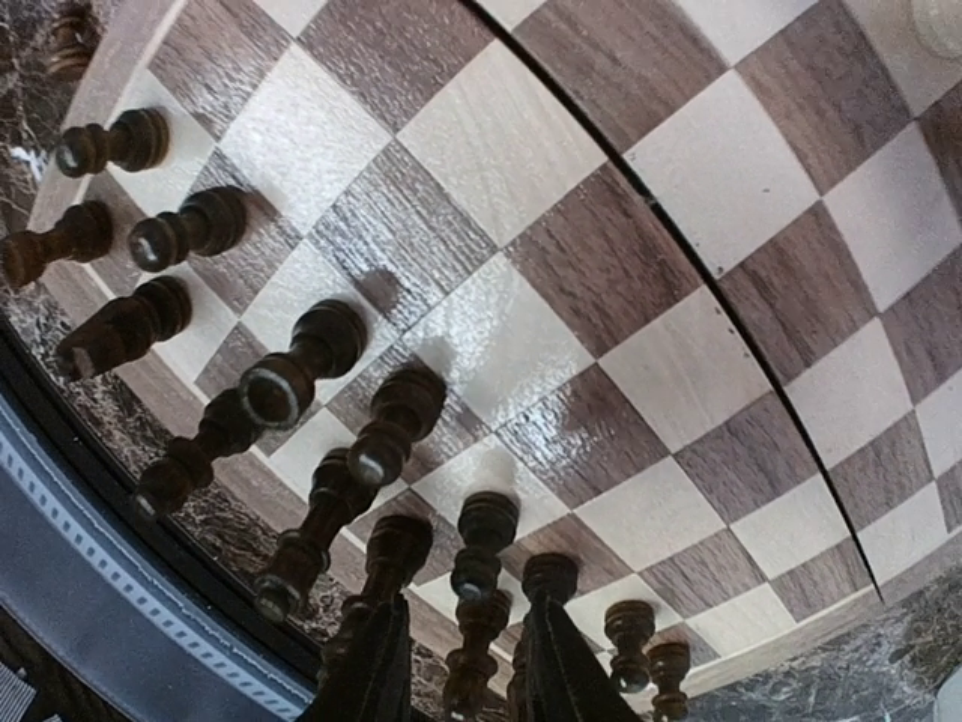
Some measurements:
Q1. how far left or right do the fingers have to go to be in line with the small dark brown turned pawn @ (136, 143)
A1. left 75 millimeters

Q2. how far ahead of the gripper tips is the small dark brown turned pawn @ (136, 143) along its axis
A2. 42 millimeters

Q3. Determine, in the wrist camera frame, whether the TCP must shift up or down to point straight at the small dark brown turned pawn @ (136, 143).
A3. up

